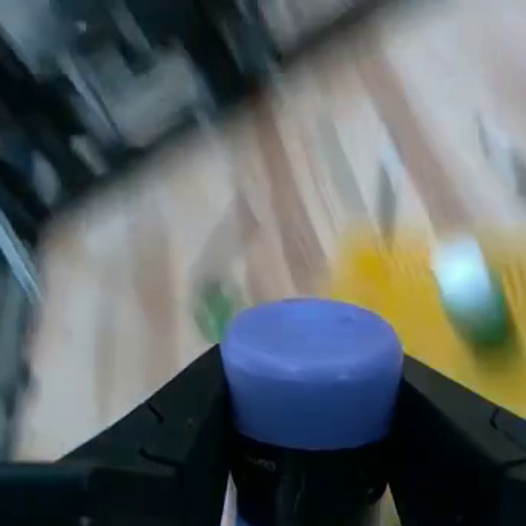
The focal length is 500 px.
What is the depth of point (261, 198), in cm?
53.9
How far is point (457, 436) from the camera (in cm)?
6.6
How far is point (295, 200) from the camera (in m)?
0.51
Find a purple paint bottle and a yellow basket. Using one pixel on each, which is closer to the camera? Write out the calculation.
Purple paint bottle: at (310, 350), depth ≈ 8.0 cm
Yellow basket: at (522, 378), depth ≈ 31.5 cm
Depths: 8.0 < 31.5
Closer: purple paint bottle
